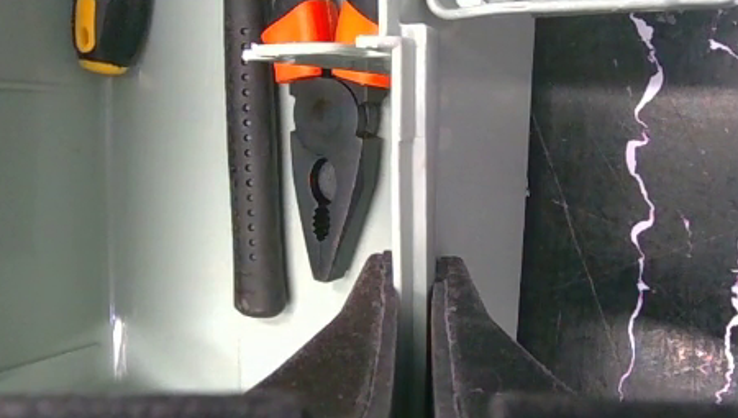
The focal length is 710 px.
Query: Find the real distance, not the image one, between pixel (x=43, y=304) and pixel (x=256, y=279).
Result: Just about 3.5 inches.
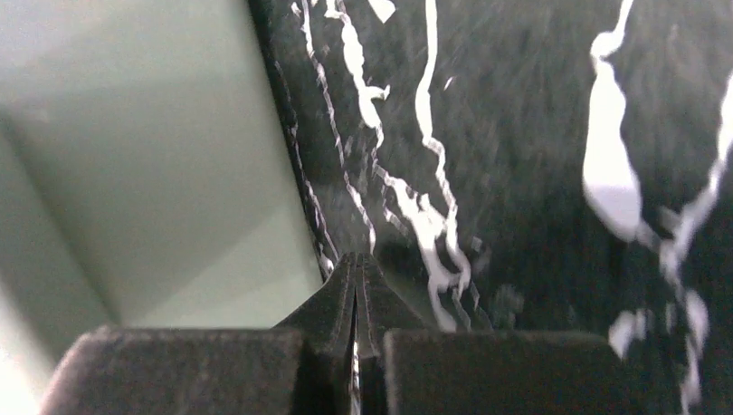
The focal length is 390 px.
Query: Find the real distance, not the image one, between pixel (x=54, y=7) and pixel (x=649, y=399).
Result: Just about 6.8 inches.
